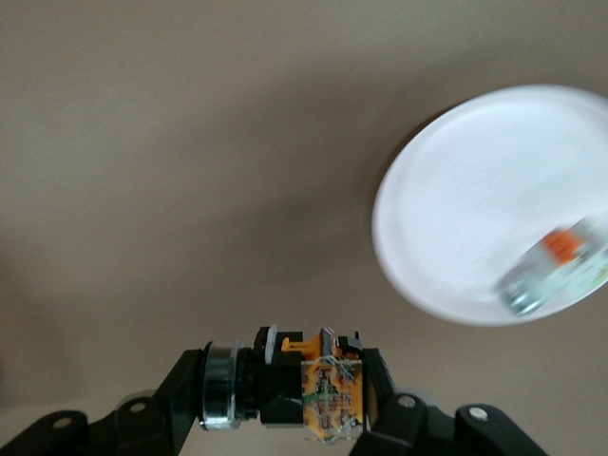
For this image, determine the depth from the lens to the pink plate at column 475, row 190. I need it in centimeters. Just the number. 27.5
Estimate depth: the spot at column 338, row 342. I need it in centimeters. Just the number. 15.8
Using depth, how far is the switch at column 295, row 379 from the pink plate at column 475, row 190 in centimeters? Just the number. 20.6
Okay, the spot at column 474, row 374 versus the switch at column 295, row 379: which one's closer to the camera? switch at column 295, row 379
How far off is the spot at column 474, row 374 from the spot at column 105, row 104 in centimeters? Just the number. 41.2
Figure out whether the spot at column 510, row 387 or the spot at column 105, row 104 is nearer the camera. spot at column 105, row 104
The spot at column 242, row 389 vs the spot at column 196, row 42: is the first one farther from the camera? no
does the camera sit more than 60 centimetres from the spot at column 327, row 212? no
